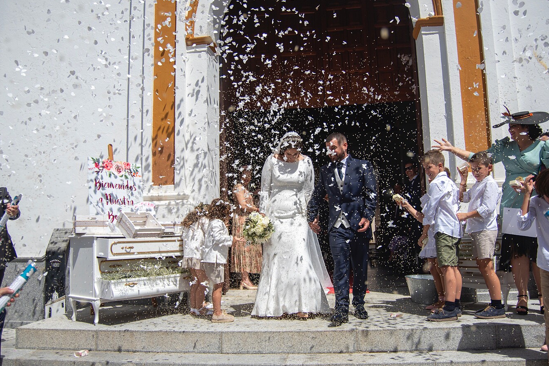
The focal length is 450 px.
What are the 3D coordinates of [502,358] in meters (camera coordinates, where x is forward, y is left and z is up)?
(3.66, -1.84, -1.42)

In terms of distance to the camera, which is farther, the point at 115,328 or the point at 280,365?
the point at 115,328

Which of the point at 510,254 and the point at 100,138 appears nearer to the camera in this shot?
the point at 510,254

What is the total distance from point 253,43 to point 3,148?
4.79 meters

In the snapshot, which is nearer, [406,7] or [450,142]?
[450,142]

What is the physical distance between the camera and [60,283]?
21.1ft

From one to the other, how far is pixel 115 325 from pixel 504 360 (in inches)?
147

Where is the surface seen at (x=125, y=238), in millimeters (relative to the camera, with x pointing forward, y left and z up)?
(5186, 1714, -644)

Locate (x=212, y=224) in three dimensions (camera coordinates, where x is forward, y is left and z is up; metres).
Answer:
(5.02, 0.69, -0.47)

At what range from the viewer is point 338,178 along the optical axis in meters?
4.72

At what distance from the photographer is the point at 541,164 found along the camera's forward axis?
450 cm

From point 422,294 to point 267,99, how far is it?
16.3ft

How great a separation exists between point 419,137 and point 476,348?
3900 mm

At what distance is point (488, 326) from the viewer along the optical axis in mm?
3969

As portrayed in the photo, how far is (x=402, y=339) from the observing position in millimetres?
3987

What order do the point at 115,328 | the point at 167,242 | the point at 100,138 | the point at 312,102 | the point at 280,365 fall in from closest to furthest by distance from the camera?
the point at 280,365 < the point at 115,328 < the point at 167,242 < the point at 100,138 < the point at 312,102

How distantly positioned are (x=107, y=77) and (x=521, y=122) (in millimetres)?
5922

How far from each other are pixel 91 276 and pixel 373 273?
563cm

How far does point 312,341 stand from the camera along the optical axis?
4.05 meters

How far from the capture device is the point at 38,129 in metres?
7.34

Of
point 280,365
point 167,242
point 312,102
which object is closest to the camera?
point 280,365

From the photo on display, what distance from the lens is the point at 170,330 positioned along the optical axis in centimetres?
434

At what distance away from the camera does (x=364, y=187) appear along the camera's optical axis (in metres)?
4.76
